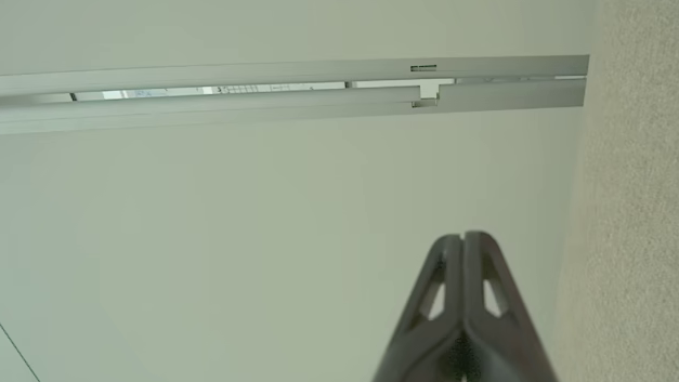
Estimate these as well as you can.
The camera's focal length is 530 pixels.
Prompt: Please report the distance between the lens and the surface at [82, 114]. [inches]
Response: approx. 29.2 in

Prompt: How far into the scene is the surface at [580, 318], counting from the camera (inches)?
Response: approx. 14.7 in

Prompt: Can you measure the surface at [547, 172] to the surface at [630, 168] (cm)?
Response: approx. 47.4 cm

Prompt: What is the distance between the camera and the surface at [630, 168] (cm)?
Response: approx. 26.8 cm

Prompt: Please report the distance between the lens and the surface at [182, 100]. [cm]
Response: approx. 72.1 cm

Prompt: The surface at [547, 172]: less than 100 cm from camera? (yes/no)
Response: yes

